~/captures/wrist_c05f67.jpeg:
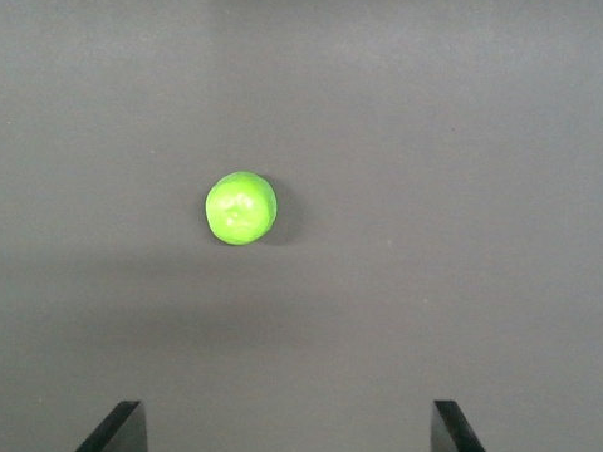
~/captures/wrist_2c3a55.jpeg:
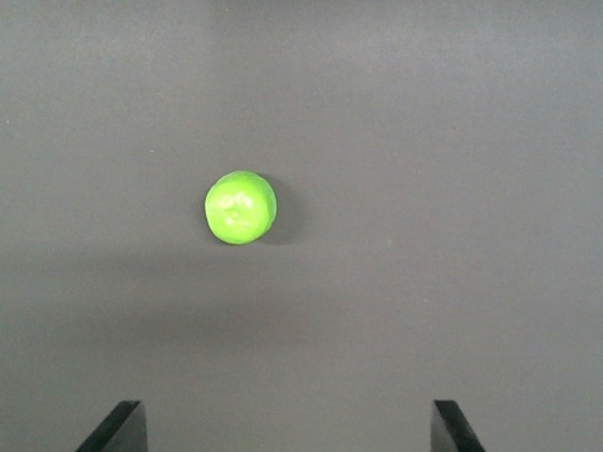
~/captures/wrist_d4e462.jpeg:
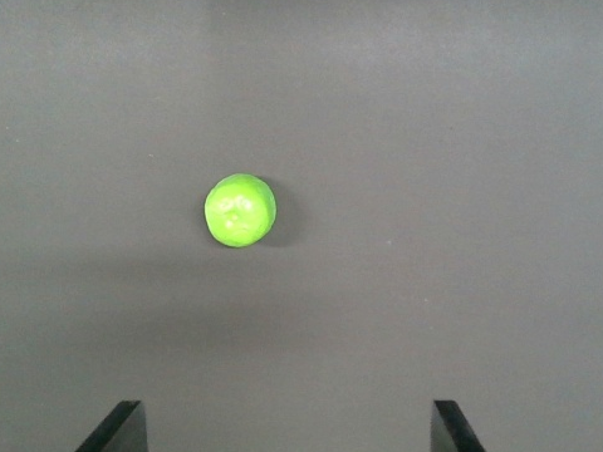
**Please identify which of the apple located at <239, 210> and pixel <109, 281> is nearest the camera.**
The apple located at <239, 210> is the nearer one.

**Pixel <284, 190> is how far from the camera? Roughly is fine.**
Its depth is about 22 inches.

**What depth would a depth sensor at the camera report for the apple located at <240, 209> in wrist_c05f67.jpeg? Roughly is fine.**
About 20 inches from the camera.

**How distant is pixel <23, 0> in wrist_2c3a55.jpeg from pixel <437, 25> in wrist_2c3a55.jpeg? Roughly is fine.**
roughly 17 inches

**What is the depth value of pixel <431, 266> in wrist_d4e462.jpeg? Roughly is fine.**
Roughly 23 inches.

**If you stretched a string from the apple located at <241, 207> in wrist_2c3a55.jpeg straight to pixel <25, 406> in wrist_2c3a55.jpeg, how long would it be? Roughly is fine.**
Just about 17 inches.

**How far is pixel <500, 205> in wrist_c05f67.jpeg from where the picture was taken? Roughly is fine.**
The camera is 22 inches from pixel <500, 205> in wrist_c05f67.jpeg.

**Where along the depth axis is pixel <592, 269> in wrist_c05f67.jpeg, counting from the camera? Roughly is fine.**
Close to 22 inches.

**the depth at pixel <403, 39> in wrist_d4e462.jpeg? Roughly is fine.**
Approximately 21 inches.

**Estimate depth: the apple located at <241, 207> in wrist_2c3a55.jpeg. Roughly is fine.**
It's roughly 19 inches from the lens.

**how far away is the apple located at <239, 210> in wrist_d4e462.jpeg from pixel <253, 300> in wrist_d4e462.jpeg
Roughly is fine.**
About 6 inches, straight-line.

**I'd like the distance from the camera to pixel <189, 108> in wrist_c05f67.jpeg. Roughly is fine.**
Around 22 inches.

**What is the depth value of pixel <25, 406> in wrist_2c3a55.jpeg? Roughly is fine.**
Depth: 25 inches.

